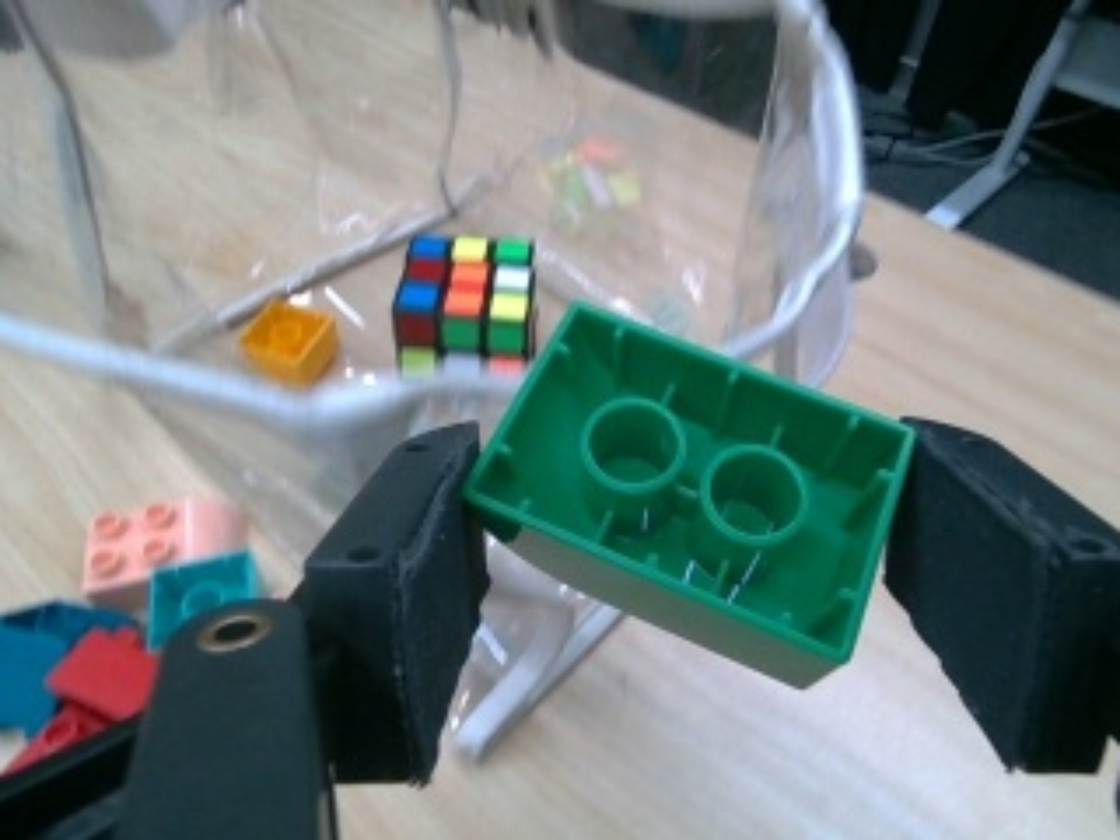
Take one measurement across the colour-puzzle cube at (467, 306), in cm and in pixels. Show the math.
Actual size: about 5.6 cm
Edges: (393, 306), (533, 306)
Size in the image = 533 - 393 = 140 px
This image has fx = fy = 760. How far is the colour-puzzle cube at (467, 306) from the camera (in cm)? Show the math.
Distance = focal length * actual size / size in the image = 760 * 5.6 / 140 = 30.4 cm
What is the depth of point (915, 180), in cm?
181.7
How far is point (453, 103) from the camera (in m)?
0.390
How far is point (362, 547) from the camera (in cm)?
6.9
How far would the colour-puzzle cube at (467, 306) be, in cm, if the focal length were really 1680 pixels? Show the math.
Distance = focal length * actual size / size in the image = 1680 * 5.6 / 140 = 67.2 cm
